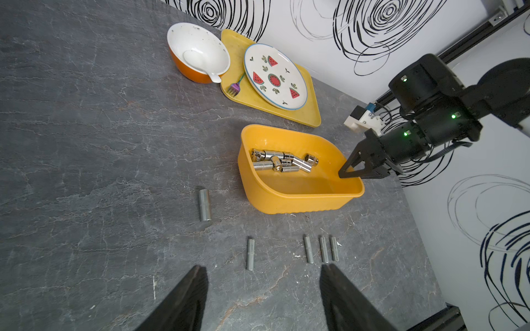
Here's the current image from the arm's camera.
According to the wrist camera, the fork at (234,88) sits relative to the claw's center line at 47 millimetres up.
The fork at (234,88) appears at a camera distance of 432 millimetres.
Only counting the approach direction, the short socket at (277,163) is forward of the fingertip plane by 290 millimetres.
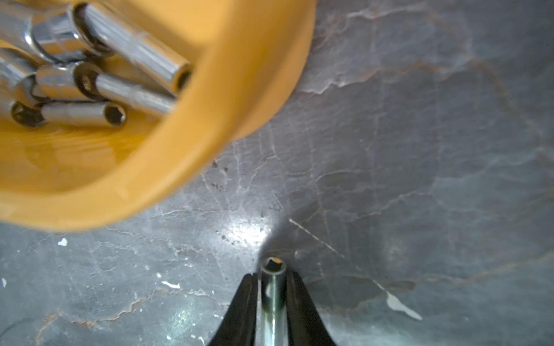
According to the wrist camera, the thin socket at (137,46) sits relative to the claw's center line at 95 millimetres up.
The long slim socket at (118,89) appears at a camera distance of 87 millimetres.
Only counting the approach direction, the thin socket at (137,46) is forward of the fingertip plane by 26 millimetres.
